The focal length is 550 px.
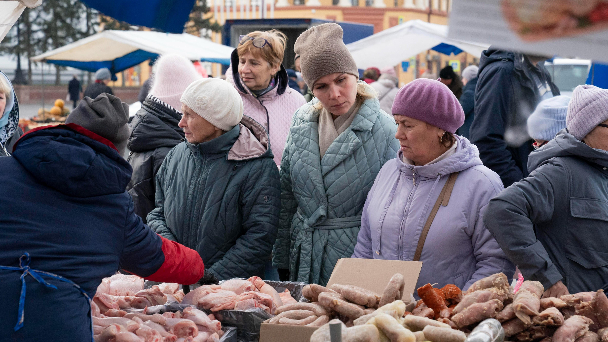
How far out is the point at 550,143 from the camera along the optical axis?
108 inches

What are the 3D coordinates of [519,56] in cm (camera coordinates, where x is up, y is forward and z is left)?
(79, 383, -149)

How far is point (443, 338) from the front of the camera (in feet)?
5.93

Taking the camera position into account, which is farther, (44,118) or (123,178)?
(44,118)

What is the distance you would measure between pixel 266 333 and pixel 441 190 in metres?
1.10

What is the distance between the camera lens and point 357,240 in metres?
2.92

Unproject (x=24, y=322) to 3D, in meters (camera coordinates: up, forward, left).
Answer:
(-0.53, 1.92, 0.97)

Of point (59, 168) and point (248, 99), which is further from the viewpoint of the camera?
point (248, 99)

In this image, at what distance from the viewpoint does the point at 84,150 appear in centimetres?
202

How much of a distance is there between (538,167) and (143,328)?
6.51ft

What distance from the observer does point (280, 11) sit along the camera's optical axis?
4059 cm

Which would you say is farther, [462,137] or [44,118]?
[44,118]

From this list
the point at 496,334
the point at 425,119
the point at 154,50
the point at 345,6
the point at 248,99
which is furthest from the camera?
the point at 345,6

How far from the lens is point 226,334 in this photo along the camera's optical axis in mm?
2439

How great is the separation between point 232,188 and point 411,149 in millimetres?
1035

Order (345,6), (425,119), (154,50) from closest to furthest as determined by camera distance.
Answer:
(425,119), (154,50), (345,6)

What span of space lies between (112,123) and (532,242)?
185 cm

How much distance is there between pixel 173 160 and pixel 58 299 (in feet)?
4.83

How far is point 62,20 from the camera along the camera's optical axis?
31.2 metres

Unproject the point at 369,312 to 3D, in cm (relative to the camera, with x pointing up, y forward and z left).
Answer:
(-54, 209, -25)

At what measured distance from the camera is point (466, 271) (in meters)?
2.60

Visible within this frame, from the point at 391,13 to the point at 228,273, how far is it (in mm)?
40193

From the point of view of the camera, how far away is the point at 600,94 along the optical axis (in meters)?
2.60
